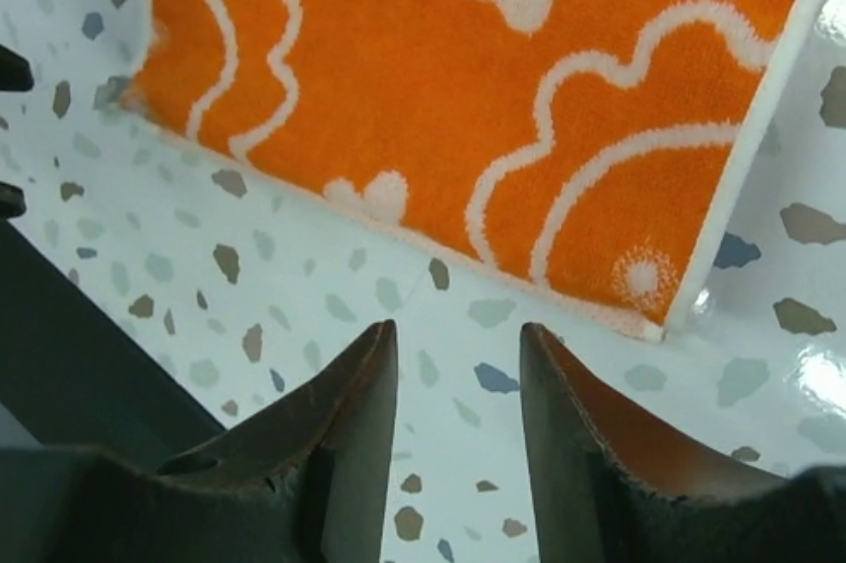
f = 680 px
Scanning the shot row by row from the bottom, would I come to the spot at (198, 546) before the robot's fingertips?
Yes.
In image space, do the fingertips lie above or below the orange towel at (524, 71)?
Below.
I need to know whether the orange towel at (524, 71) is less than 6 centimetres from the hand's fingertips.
No.
